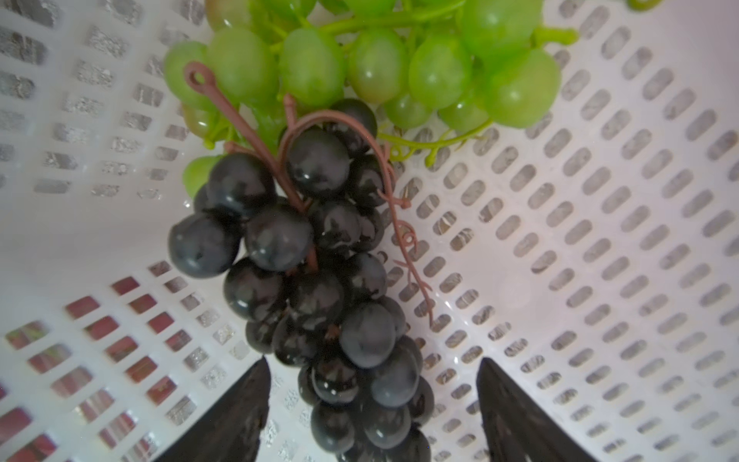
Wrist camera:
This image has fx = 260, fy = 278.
In its own camera frame, must the tool tip rise or drop to point straight at the white basket located at x=573, y=220?
Shift up.
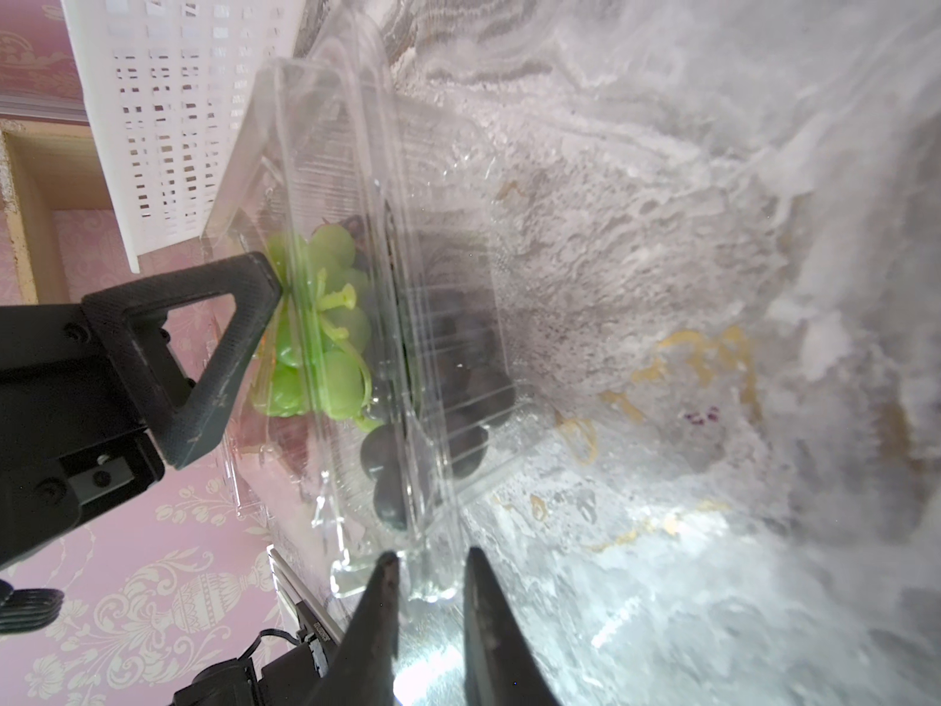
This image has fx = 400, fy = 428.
In its own camera frame, must the tool tip rise or drop to point straight at the white basket located at x=169, y=57?
Shift up.
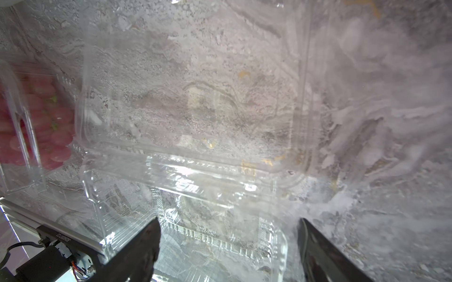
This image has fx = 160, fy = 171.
In its own camera frame, must the tool tip rise or drop to point straight at the container located at x=193, y=124?
Shift up.
